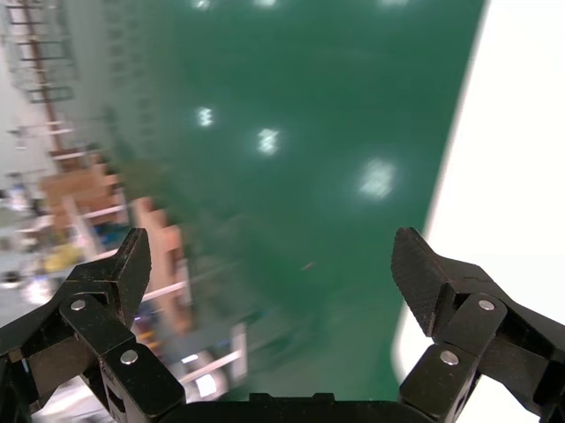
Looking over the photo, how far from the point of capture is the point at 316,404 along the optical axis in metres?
0.072

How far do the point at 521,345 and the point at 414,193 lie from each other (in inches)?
9.18

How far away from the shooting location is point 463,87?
275mm

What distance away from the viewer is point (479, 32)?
259 millimetres

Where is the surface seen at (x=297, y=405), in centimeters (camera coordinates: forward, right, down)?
(7.1, 0.3, 3.6)

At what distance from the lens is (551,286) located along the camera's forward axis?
26.0 cm

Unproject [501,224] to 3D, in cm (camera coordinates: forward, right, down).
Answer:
(27.4, 14.8, 0.9)

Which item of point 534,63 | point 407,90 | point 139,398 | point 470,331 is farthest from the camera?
point 407,90

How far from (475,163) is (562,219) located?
61 millimetres

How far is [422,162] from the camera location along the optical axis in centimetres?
31.5

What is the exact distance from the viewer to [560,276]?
0.255 metres

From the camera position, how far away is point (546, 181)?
0.816 feet

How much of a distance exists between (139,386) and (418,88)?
11.64 inches

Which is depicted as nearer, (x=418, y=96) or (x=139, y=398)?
(x=139, y=398)

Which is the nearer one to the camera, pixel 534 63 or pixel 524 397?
pixel 524 397

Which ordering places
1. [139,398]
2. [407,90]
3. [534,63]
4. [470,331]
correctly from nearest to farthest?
[139,398] < [470,331] < [534,63] < [407,90]

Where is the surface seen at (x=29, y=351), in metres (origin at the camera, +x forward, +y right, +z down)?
(0.090, -0.063, 0.035)

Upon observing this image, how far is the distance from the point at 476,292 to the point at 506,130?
181mm

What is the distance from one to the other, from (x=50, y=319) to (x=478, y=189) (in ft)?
0.893

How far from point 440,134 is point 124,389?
28.3 cm

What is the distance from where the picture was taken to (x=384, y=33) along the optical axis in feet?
1.041

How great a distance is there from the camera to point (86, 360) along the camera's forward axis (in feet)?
0.337

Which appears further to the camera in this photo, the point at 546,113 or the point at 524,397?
the point at 546,113
